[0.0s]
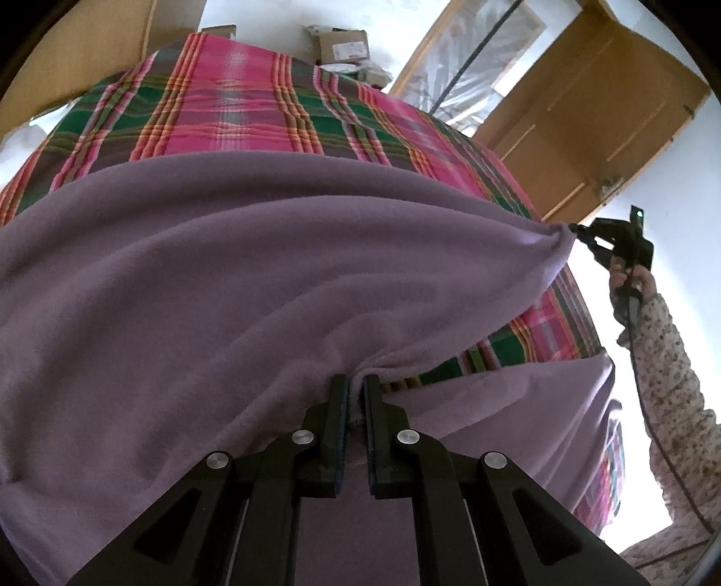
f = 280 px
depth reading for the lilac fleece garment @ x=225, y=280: 118 millimeters.
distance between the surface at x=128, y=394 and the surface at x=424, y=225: 190 millimeters.
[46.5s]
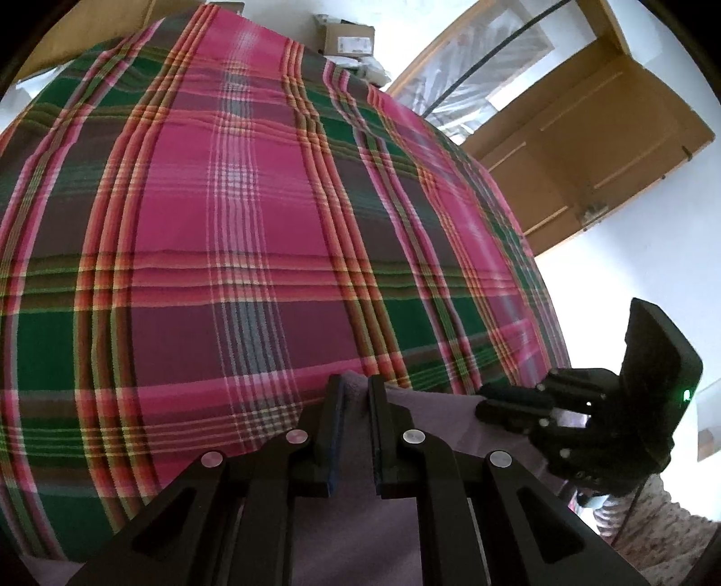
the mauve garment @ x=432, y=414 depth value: 149 millimeters.
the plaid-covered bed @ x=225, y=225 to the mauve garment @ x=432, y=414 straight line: 156 millimeters.
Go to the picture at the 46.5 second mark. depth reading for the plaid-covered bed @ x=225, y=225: 129 millimeters.
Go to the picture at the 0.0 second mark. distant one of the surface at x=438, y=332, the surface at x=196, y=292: The surface at x=438, y=332.
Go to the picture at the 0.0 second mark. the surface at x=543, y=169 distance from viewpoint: 1124 millimeters.
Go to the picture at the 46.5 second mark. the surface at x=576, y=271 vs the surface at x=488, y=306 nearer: The surface at x=488, y=306.
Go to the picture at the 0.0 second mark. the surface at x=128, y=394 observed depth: 82 millimeters.
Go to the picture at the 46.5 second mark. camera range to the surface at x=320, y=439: 81 millimeters.
